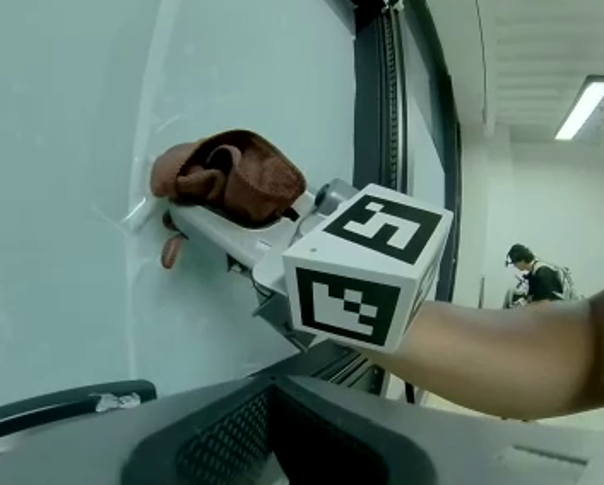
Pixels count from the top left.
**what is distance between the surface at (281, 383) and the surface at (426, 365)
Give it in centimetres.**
14.4

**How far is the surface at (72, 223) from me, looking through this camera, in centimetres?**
14.5

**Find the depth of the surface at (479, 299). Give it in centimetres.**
247.4

